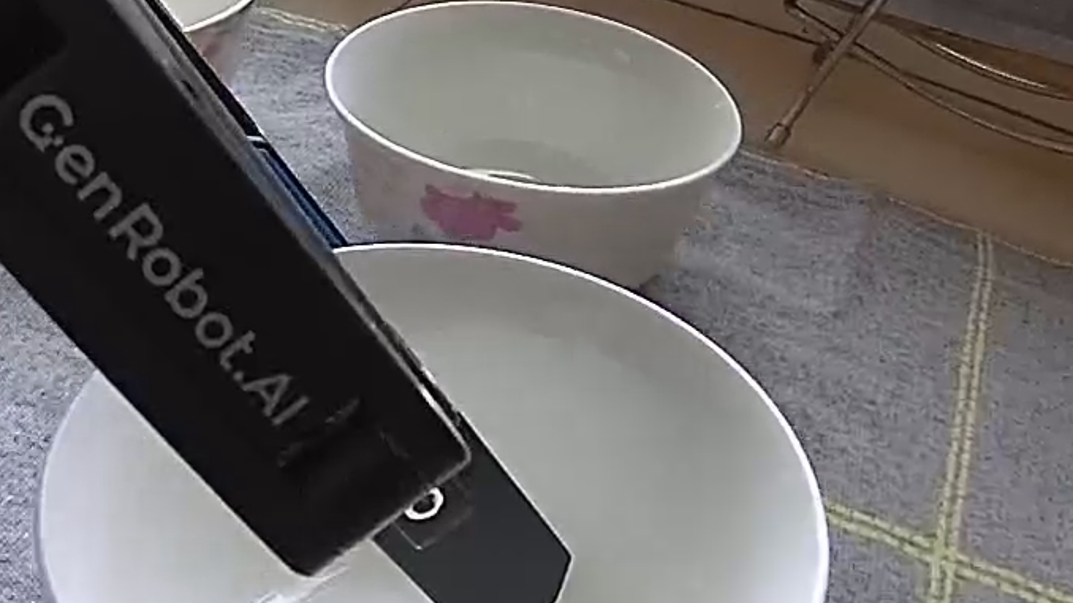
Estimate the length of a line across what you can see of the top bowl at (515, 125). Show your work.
Real size ≈ 10.3 cm
Opposite edges: (330, 95), (720, 172)
Size in the image = √((720 − 330)² + (172 − 95)²) = 398 px
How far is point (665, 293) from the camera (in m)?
0.317
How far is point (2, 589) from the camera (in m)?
0.225
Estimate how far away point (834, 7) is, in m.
0.373
